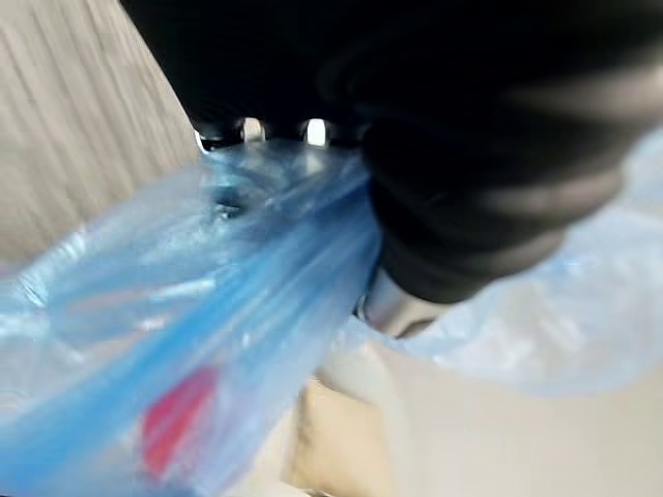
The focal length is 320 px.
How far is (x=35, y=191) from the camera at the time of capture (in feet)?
2.232

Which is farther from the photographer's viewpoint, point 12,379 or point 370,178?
point 12,379

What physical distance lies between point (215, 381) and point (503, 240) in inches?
3.71

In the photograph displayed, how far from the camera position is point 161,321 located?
10.5 cm

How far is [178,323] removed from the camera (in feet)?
0.341

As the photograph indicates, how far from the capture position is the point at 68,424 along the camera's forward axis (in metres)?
0.078

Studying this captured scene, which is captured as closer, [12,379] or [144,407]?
[144,407]

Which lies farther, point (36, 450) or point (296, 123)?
point (296, 123)

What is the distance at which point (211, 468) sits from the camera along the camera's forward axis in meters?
0.124

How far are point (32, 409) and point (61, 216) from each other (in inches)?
33.06

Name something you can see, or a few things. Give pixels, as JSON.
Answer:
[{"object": "bag", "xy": [207, 311]}]

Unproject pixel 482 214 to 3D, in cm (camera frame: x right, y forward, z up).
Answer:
(2.9, 6.7, 1.1)

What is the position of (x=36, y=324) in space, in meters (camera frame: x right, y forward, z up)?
(-0.112, 0.121, -0.021)

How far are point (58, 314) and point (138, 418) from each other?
6.5 cm

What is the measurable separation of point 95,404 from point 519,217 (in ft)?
0.360

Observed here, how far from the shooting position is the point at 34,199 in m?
0.678

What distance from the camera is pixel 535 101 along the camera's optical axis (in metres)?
0.048

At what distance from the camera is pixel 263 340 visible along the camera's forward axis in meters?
0.112
